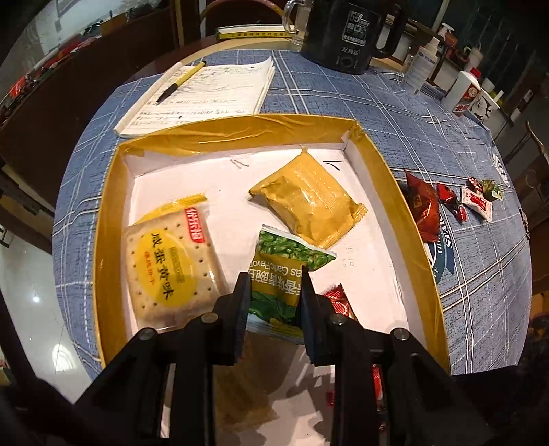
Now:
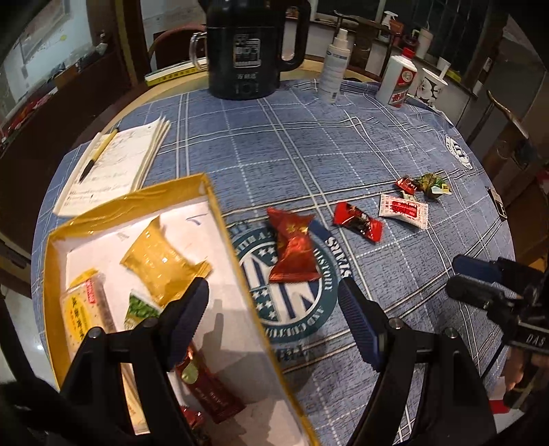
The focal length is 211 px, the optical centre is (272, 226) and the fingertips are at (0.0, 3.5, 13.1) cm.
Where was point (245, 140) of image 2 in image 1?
[356, 107]
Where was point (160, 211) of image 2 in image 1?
[294, 146]
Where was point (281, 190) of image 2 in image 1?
[399, 160]
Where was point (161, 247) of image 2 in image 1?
[321, 177]
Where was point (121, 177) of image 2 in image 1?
[227, 104]
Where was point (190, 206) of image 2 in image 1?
[324, 149]
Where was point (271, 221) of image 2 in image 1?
[410, 183]
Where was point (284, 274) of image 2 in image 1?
[420, 231]
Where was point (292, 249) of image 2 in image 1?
[430, 211]
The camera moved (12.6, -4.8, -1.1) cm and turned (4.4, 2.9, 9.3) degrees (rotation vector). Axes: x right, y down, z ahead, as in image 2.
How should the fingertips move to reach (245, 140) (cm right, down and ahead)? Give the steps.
Match in image 1: (356, 107)
Lens distortion: too large to triangulate
Depth by eye ≈ 29.6 cm
Right of the camera ≈ -4.1 cm
Down from the camera ≈ -12.8 cm
From the fingertips = (right, down, depth) − fingertips = (-4.1, -12.8, 29.6) − (0.0, 3.5, 13.1) = (-4.1, -16.3, 16.5) cm
Between the fingers? no
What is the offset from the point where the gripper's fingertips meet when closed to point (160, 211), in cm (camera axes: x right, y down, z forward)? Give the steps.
Match in image 1: (294, 146)
Lens distortion: too large to triangulate
Depth by eye ≈ 21.7 cm
Right of the camera ≈ -12.8 cm
Down from the camera ≈ -1.7 cm
From the fingertips = (right, down, depth) − fingertips = (-12.8, -1.7, 21.7) − (0.0, 3.5, 13.1) = (-12.8, -5.2, 8.6) cm
Between the fingers? no
